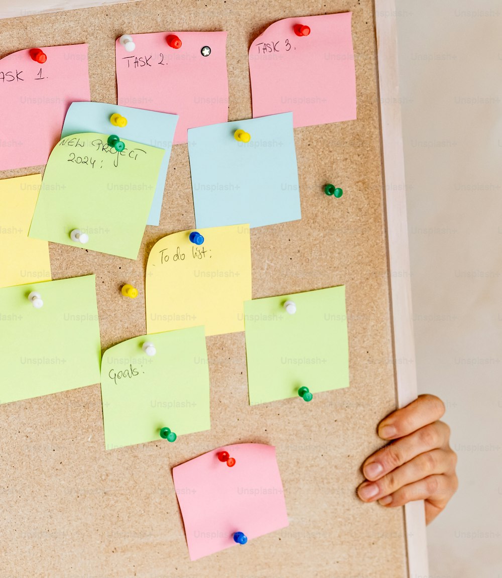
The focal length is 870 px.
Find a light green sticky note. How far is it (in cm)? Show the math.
Position in the image: (97, 194)
Edge pixels: (30, 236), (163, 148)
Span in the image = √((163 − 30)² + (236 − 148)²) = 159 px
Actual span ≈ 10.8 cm
Depth = focal length × actual span / span in the image = 870 × 10.8 / 159 = 59.1 cm
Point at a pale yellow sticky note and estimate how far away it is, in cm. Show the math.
Position in the image: (200, 280)
Edge pixels: (146, 323), (248, 241)
Span in the image = √((248 − 146)² + (323 − 241)²) = 131 px
Actual span ≈ 9.4 cm
Depth = focal length × actual span / span in the image = 870 × 9.4 / 131 = 62.4 cm
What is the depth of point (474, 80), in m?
0.82
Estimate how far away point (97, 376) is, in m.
0.61
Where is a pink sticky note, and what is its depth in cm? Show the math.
Position in the image: (229, 497)
Edge pixels: (185, 528), (276, 464)
Span in the image = √((276 − 185)² + (528 − 464)²) = 111 px
Actual span ≈ 8.4 cm
Depth = focal length × actual span / span in the image = 870 × 8.4 / 111 = 65.8 cm
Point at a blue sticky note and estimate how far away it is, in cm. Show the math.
Position in the image: (131, 131)
Edge pixels: (74, 102), (167, 163)
Span in the image = √((167 − 74)² + (163 − 102)²) = 111 px
Actual span ≈ 7.6 cm
Depth = focal length × actual span / span in the image = 870 × 7.6 / 111 = 59.6 cm
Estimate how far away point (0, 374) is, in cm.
59.4
